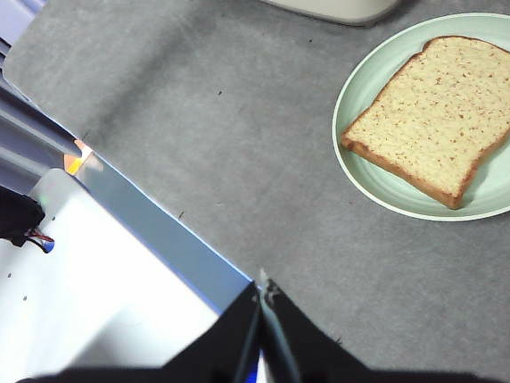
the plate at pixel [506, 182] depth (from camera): 32.4 centimeters
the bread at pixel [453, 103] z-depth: 34.3 centimeters
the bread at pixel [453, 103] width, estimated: 10.9 centimeters
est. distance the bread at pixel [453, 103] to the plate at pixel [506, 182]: 7.9 centimeters
